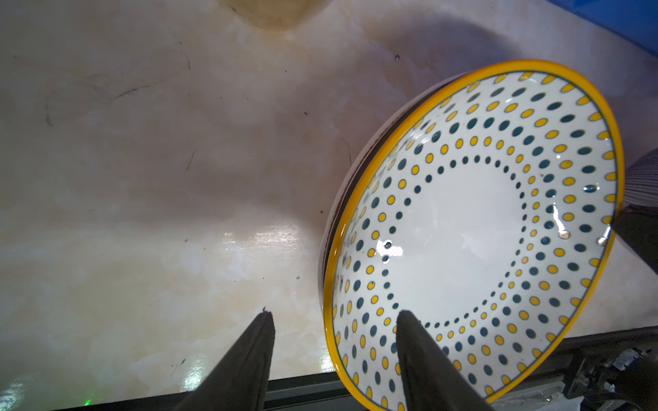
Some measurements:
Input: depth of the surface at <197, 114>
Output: 12.5 cm.
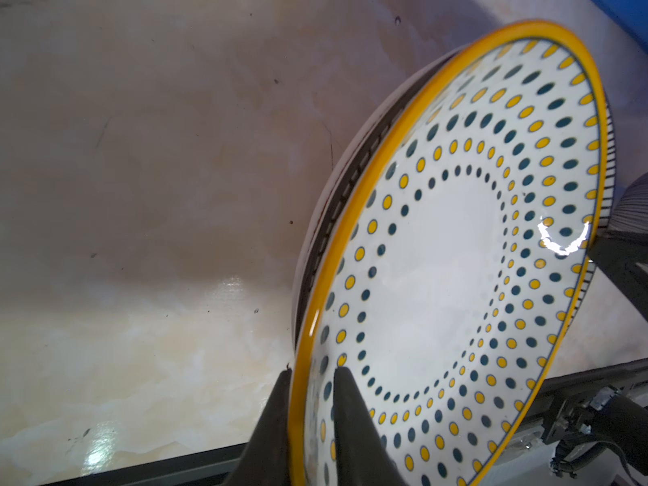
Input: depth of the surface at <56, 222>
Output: 9.9 cm.
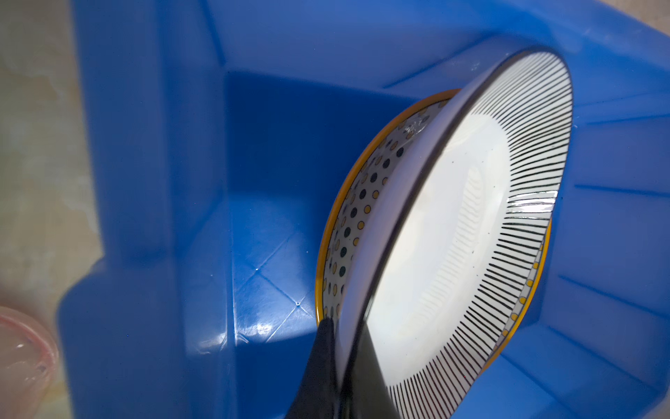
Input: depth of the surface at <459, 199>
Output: 15.3 cm.
